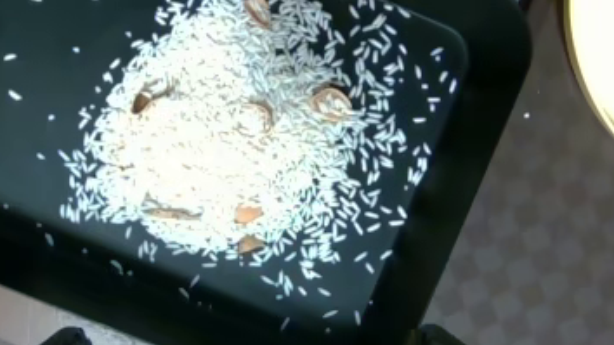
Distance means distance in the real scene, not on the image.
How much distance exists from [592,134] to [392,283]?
118 mm

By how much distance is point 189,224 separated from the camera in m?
0.261

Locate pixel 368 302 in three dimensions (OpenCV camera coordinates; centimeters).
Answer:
(2.8, 6.2, 27.6)

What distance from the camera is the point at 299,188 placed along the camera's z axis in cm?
26.6

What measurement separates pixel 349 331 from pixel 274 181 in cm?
8.2

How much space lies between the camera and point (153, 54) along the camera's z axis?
0.828 feet

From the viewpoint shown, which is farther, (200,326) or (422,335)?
(200,326)

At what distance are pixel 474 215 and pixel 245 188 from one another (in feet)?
0.360

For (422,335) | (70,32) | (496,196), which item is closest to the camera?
(422,335)

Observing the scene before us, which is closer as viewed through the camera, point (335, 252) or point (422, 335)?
point (422, 335)

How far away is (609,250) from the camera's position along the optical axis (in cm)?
28.8

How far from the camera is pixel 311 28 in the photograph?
0.261 meters

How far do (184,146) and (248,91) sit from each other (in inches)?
1.54

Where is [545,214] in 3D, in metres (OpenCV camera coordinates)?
(0.112, 0.020, 0.282)

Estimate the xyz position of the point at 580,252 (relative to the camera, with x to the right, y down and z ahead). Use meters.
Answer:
(0.130, 0.038, 0.286)

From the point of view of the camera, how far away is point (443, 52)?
0.270 meters

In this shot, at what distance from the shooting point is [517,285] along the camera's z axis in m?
0.284

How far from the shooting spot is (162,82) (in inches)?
9.98

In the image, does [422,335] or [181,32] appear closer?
[422,335]

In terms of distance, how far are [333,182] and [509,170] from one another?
8.4 cm

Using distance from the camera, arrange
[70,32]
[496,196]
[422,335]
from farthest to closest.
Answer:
[496,196], [70,32], [422,335]

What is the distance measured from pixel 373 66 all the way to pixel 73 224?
159 mm

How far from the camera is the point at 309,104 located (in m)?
0.263
